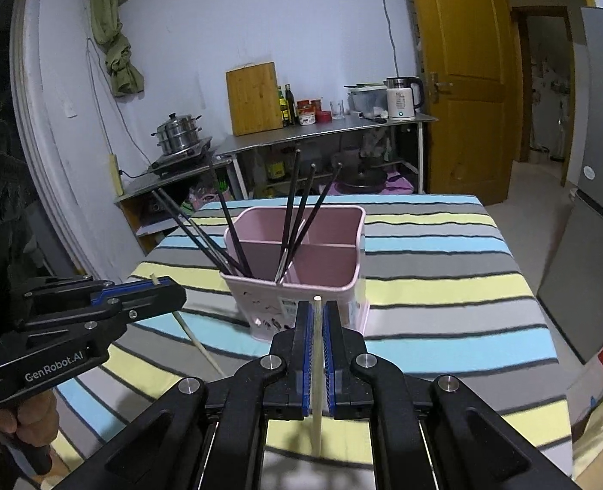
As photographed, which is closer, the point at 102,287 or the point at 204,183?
the point at 102,287

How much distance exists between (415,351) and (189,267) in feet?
1.354

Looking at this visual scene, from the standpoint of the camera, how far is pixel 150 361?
311mm

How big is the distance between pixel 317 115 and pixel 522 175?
7.440 ft

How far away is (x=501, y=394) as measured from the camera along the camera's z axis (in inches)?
7.02

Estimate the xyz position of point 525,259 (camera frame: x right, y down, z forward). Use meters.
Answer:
(1.337, 0.092, 1.159)

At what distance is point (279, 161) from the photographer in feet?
5.171

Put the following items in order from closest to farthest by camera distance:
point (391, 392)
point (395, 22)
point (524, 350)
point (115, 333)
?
point (391, 392)
point (115, 333)
point (524, 350)
point (395, 22)

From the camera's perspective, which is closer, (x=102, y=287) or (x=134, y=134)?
(x=102, y=287)

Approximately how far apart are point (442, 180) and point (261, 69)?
52.69 inches

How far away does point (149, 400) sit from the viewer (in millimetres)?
259

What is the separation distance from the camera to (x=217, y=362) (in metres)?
0.301

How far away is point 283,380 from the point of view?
73mm

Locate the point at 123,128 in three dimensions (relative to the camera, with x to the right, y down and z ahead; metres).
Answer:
(-1.156, -0.741, 1.291)

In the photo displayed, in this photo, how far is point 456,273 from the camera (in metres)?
0.333

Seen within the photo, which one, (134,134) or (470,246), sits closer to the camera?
(470,246)

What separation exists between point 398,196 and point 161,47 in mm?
1727

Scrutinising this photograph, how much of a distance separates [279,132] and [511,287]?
4.505 ft

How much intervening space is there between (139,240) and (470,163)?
2.185m

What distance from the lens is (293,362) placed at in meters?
0.079

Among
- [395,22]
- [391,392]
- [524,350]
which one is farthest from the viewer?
[395,22]

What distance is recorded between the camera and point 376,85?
4.187ft

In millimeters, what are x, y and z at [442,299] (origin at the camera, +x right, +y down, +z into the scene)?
(183, 72, 306)
